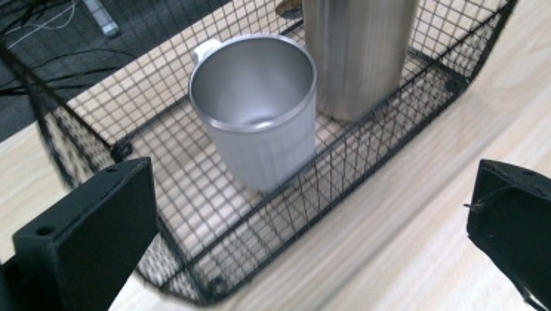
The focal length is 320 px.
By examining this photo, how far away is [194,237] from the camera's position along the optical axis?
28.2 cm

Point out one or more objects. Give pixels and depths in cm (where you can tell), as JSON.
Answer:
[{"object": "basket", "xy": [80, 168]}, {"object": "tumbler", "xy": [362, 34], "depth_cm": 22.6}, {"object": "mug", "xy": [258, 111], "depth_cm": 28.6}]

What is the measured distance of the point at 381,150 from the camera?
29.7cm

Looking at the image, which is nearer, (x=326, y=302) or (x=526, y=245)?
(x=526, y=245)

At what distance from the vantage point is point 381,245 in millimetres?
255

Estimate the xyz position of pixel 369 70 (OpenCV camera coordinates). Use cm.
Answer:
(7.4, -6.7, 25.0)

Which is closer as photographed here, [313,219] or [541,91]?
[313,219]

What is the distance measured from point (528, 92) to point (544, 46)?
7.3cm

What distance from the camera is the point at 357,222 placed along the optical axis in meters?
0.267

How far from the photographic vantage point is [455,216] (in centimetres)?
25.7

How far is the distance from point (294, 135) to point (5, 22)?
222.1 cm

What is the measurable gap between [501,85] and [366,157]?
164 millimetres

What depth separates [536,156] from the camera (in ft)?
0.892

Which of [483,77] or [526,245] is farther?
[483,77]

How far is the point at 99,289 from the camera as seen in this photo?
66mm

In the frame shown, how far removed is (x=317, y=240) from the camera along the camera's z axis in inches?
10.41

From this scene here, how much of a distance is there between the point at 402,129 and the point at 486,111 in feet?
0.274

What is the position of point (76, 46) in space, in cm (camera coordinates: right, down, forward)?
(-89.3, -48.9, 143.9)
